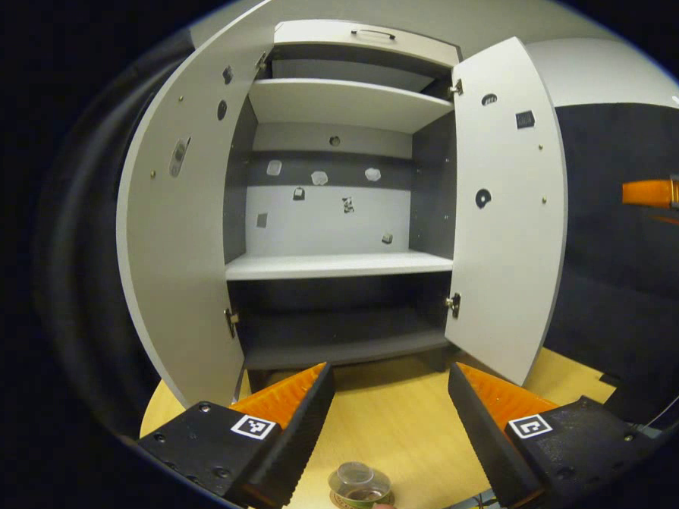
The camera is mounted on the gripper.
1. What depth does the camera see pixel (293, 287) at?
63.8 cm.
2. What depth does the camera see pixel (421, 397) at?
41.2 cm.
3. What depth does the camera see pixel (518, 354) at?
26.8 cm.
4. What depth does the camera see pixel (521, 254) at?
28.5 cm.
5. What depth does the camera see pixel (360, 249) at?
69.4 cm.
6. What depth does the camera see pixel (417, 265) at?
45.8 cm.
